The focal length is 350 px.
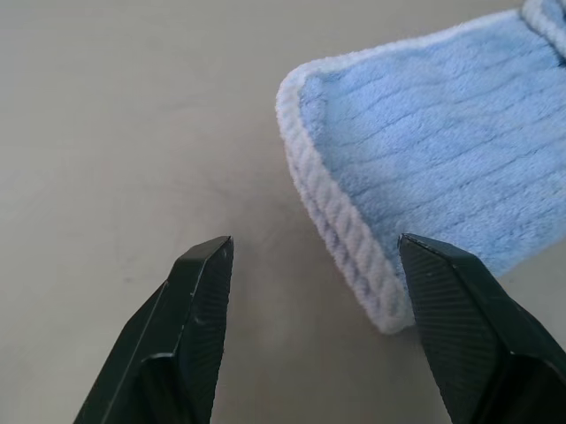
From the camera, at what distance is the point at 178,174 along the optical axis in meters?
0.140

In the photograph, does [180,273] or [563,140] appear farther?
[563,140]

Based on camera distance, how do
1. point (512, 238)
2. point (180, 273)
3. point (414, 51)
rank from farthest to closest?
point (414, 51)
point (512, 238)
point (180, 273)

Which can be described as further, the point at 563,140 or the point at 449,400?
the point at 563,140

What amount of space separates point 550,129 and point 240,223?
0.129 metres

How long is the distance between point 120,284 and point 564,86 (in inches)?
7.79

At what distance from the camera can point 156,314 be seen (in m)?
0.065

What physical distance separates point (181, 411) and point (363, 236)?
0.072 meters

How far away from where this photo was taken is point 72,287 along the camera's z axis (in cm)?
11.7

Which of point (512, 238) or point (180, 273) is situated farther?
point (512, 238)

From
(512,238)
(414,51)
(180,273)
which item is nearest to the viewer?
(180,273)

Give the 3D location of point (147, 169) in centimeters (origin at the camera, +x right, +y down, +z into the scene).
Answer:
(-5.5, -1.8, 14.1)

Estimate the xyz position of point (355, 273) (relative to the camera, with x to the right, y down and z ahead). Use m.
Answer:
(0.024, 0.019, 0.113)

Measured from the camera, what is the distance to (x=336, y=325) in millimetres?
114

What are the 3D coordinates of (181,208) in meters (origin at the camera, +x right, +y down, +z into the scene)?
(-0.039, -0.002, 0.133)

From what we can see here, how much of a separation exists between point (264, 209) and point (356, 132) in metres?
0.047

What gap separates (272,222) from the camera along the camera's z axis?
0.433ft

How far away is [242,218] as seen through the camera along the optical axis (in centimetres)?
13.2

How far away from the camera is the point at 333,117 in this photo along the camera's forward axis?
13.9 centimetres

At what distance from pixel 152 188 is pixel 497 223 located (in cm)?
12.6

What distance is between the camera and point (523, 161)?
12.8cm

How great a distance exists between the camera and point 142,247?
4.92 inches

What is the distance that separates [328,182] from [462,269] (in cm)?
5.8
